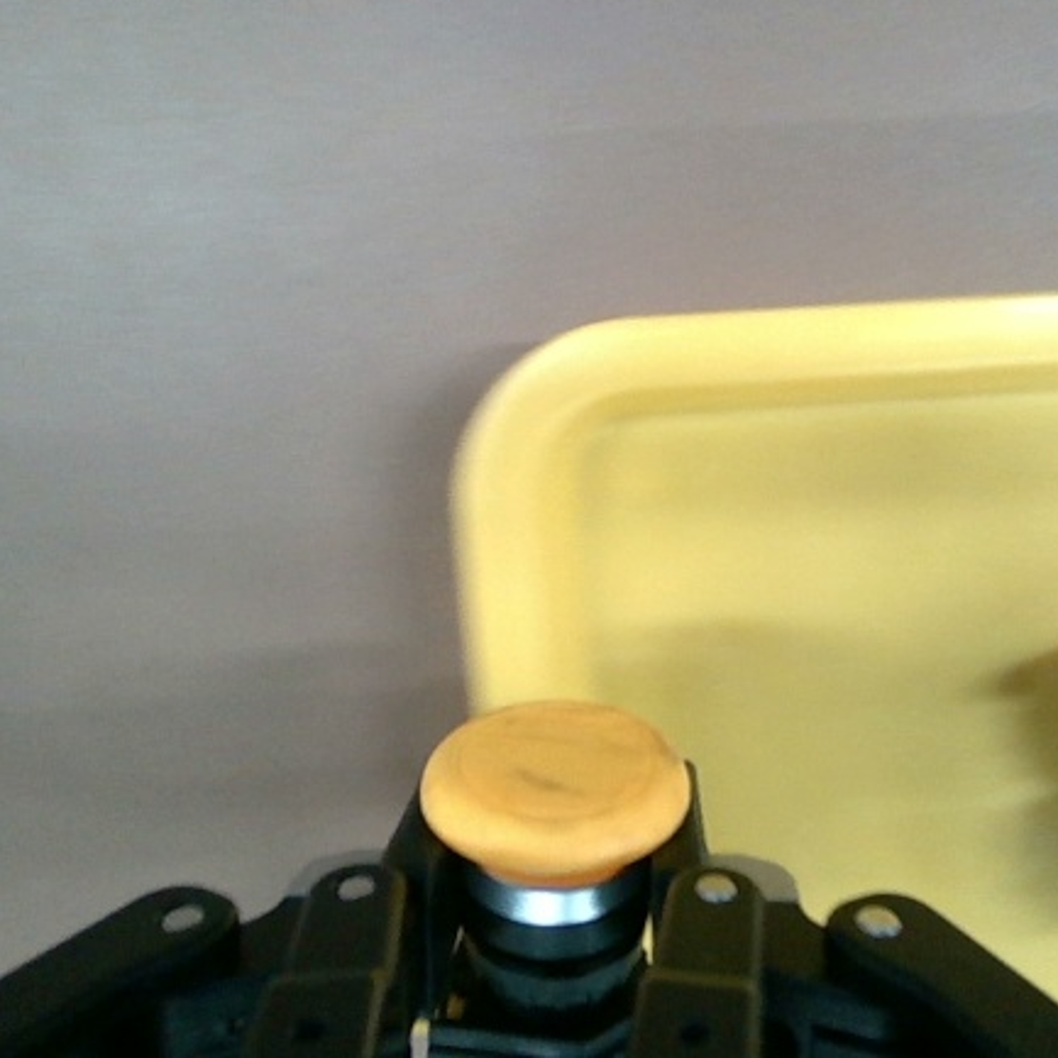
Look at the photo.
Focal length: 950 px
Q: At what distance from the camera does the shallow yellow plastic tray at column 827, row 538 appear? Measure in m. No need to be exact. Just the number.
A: 0.23
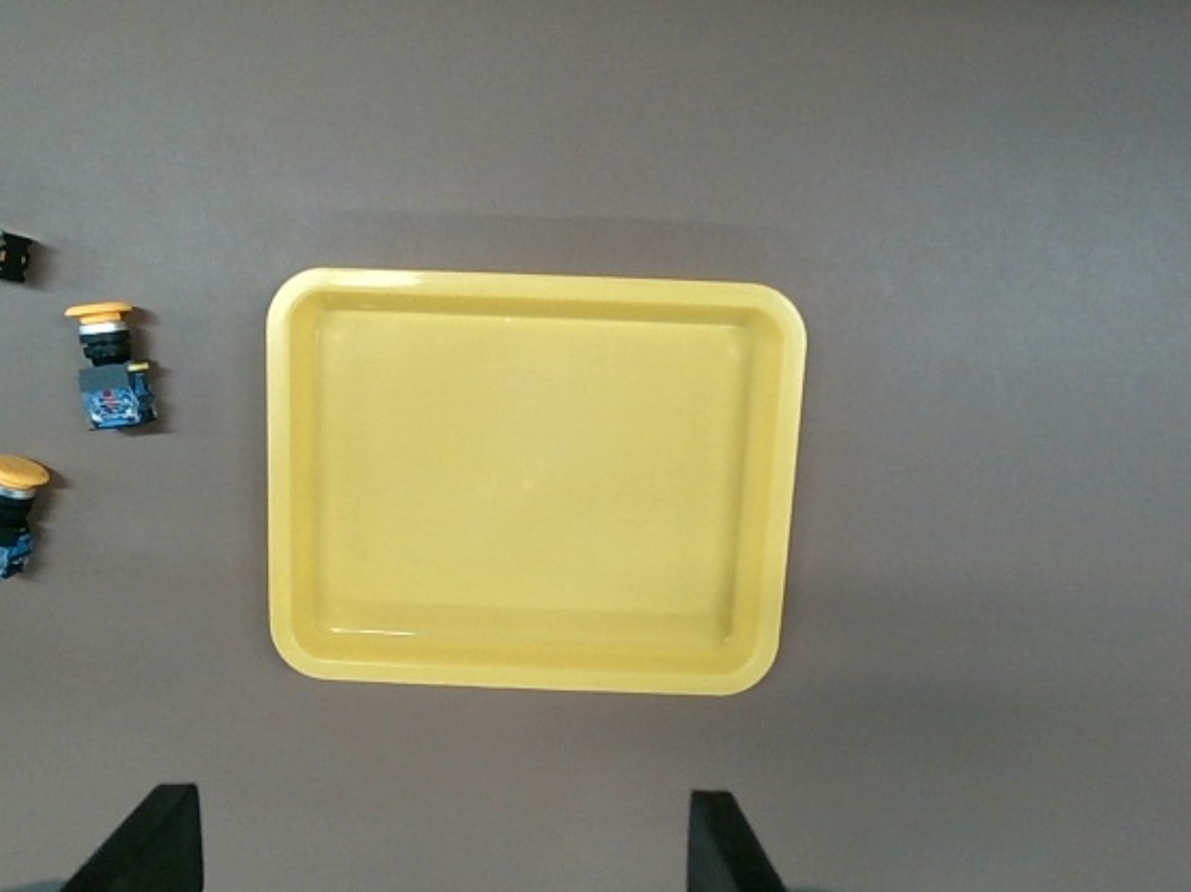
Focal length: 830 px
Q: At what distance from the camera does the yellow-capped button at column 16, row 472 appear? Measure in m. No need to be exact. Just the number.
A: 0.54
